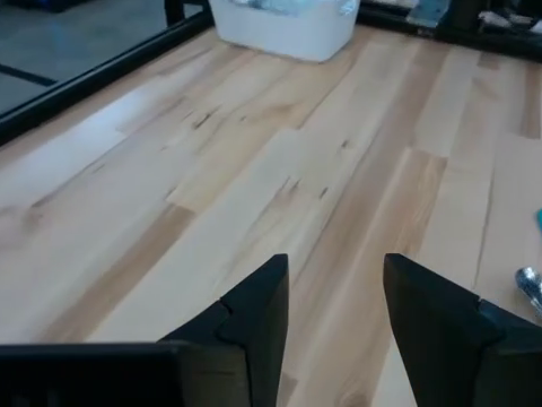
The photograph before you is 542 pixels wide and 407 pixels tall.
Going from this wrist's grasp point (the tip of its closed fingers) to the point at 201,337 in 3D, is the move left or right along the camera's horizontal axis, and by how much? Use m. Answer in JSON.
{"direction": "left", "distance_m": 0.031}

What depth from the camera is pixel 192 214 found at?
1.037 ft

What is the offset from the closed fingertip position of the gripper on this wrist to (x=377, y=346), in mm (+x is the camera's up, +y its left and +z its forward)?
(-72, -49, 122)

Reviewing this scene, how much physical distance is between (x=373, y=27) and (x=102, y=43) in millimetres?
2452

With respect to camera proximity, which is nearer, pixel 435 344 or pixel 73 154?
pixel 435 344

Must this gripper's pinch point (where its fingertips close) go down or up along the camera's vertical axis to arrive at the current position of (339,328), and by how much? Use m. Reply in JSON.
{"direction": "down", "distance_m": 0.063}

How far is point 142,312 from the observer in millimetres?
254

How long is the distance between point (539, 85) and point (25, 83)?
2.506 m

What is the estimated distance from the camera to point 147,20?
9.166ft

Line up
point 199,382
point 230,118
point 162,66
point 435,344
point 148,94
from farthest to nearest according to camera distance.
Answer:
1. point 162,66
2. point 148,94
3. point 230,118
4. point 435,344
5. point 199,382

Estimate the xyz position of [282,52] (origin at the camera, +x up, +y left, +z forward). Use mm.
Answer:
(211, -17, 514)

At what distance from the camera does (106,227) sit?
30.9cm

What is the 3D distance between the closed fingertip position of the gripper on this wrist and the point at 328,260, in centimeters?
17.4

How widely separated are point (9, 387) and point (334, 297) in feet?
0.767

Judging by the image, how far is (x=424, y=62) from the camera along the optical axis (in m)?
0.508

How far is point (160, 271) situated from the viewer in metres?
0.277

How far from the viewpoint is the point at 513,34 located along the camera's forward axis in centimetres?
52.8

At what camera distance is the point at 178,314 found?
252 mm

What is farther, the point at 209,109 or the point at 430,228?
the point at 209,109

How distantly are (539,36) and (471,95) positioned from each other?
206mm

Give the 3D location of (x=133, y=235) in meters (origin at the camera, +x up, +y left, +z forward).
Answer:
(-0.026, 0.109, 0.302)

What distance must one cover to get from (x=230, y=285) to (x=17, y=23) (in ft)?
11.022

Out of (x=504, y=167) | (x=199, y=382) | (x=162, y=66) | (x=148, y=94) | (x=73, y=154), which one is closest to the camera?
(x=199, y=382)

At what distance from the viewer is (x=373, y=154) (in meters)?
0.367

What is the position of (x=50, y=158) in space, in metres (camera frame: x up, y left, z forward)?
(0.043, 0.213, 0.372)

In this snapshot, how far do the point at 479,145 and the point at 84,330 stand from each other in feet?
1.297

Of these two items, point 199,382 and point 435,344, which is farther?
point 435,344
